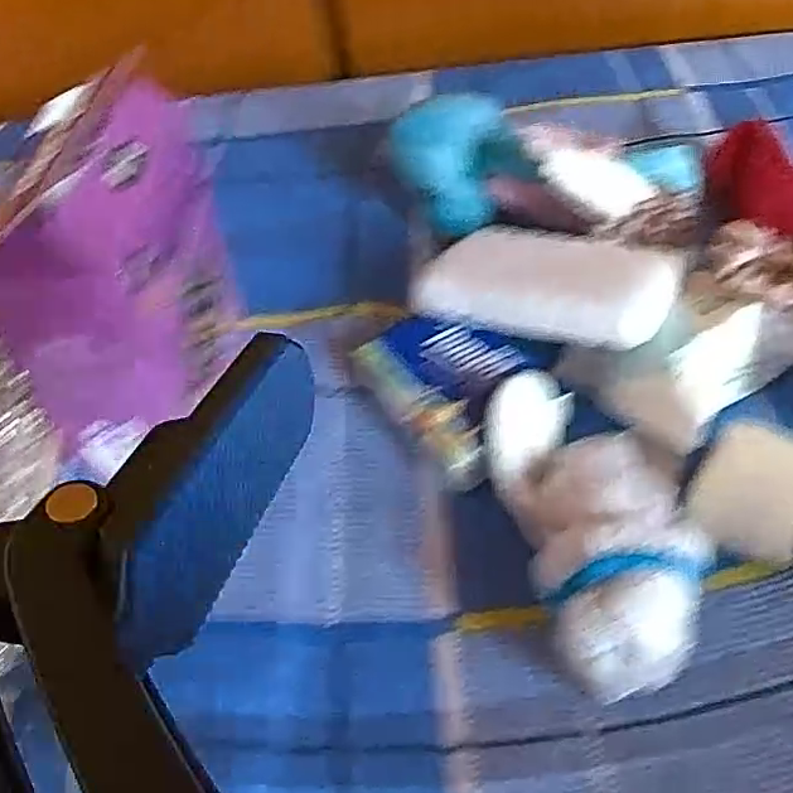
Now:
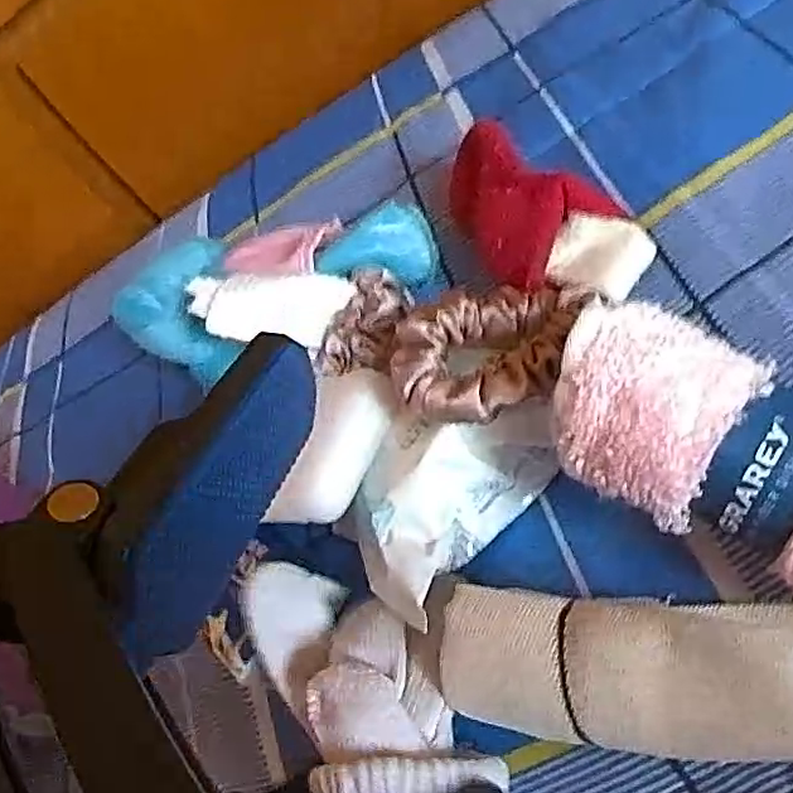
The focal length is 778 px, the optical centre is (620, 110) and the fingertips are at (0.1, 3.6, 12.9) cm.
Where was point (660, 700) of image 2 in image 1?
out of view
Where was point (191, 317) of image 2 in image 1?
[469, 154]
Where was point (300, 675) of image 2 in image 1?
[532, 473]
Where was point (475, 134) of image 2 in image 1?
[749, 127]
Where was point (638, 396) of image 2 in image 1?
out of view
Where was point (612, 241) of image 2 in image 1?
out of view
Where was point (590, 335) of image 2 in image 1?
out of view
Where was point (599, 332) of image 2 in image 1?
out of view
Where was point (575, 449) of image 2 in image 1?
out of view
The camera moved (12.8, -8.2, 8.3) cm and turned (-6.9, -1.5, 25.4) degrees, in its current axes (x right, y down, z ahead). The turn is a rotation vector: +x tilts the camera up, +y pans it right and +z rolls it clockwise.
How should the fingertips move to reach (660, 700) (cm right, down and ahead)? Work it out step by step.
In image 1: out of view, so can't triangulate
Depth ≈ 14.6 cm
Right of the camera ≈ 1.0 cm
Down from the camera ≈ 14.1 cm
From the fingertips = (right, down, depth) - fingertips = (1.0, 14.1, 14.6) - (0.1, 3.6, 12.9) = (0.9, 10.5, 1.7) cm
If I closed now, would that point be between the fingertips? no
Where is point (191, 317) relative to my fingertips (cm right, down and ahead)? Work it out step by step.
In image 1: (469, 154)
Lens distortion: too large to triangulate
Depth ≈ 28.5 cm
Right of the camera ≈ -18.2 cm
Down from the camera ≈ 8.8 cm
From the fingertips = (right, down, depth) - fingertips = (-18.2, 8.8, 28.5) - (0.1, 3.6, 12.9) = (-18.3, 5.2, 15.6) cm
If I closed now, would that point be between the fingertips? no
